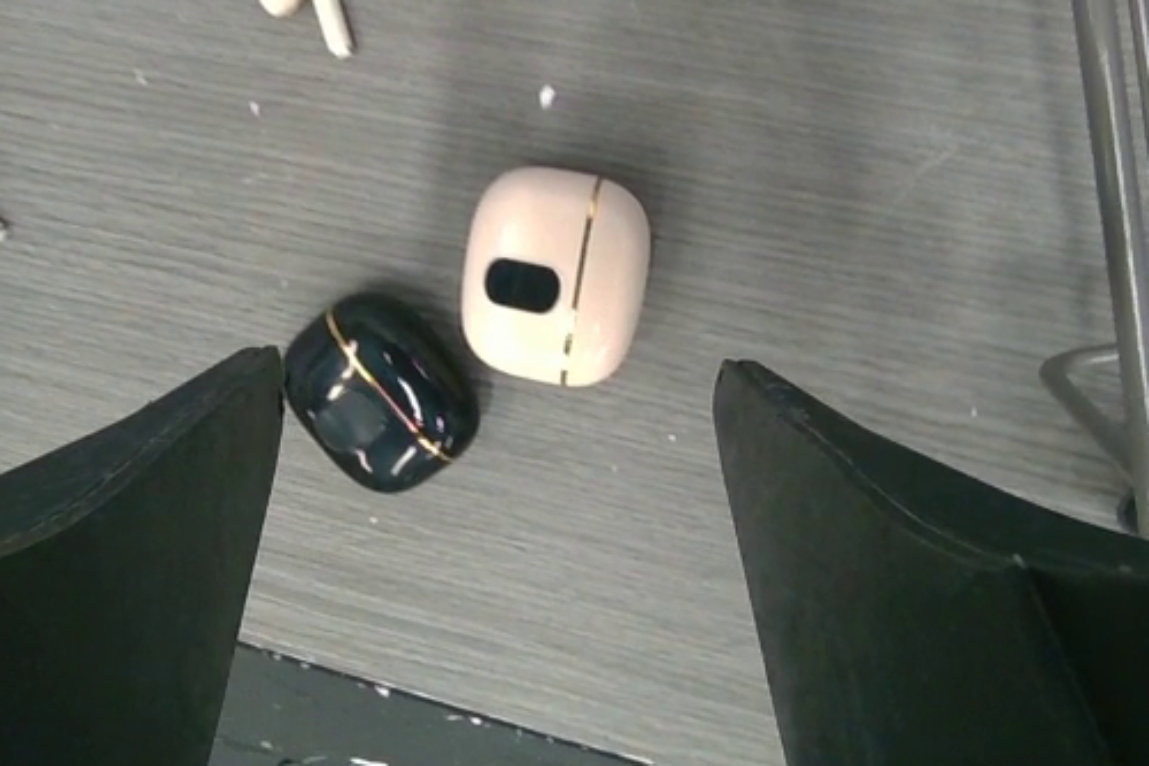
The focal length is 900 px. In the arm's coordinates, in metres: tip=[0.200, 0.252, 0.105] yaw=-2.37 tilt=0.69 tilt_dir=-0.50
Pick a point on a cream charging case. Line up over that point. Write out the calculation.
Cream charging case: at (561, 240)
Going straight down, the gripper lands at: (565, 291)
Gap right in the image ≈ -0.001 m
Gap up in the image ≈ 0.012 m
Image right, in the arm's axes = (cos(yaw), sin(yaw)) = (cos(-2.37), sin(-2.37)) = (-0.717, -0.697)
Image up, in the arm's axes = (-sin(yaw), cos(yaw)) = (0.697, -0.717)
Move = gap right · image right + gap up · image up = -0.001 · (-0.717, -0.697) + 0.012 · (0.697, -0.717) = (0.009, -0.008) m
Target = tip + move = (0.200, 0.252) + (0.009, -0.008) = (0.209, 0.244) m
Distance to move = √(0.009² + (-0.008)²) = 0.012 m
Lined up before the move (within 0.02 m)? 0.012 < 0.02, so yes
